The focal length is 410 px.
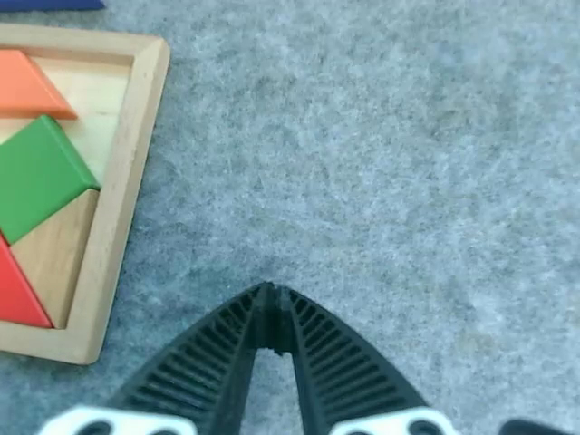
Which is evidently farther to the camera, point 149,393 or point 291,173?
point 291,173

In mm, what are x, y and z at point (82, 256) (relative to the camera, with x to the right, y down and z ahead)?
(-75, 13, 141)

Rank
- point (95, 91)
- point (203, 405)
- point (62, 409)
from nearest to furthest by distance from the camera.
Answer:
point (203, 405) < point (62, 409) < point (95, 91)

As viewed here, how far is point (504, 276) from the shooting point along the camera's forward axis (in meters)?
0.137

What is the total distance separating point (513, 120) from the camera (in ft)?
0.483

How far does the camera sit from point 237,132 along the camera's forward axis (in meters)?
0.154

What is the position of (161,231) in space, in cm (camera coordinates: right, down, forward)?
(-5.0, 0.5, 14.9)

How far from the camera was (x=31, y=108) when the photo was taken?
152 millimetres

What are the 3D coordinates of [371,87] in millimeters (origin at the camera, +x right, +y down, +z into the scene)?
(26, -49, 153)

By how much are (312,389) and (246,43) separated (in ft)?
0.428

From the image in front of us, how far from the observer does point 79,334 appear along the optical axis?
135mm

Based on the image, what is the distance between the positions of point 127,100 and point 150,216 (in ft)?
0.143

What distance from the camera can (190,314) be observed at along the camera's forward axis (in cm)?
14.2

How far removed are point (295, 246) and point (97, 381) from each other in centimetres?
8.2

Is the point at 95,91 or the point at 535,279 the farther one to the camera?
the point at 95,91

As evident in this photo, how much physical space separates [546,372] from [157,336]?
0.421 ft

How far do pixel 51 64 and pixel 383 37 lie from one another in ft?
0.430

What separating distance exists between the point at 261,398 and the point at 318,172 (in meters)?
0.080

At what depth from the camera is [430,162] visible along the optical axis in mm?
147

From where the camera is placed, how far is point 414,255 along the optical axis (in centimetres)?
14.1

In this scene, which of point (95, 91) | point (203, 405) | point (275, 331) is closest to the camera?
point (203, 405)

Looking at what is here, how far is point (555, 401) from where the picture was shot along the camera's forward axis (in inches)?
5.04

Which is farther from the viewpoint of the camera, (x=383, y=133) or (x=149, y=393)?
(x=383, y=133)
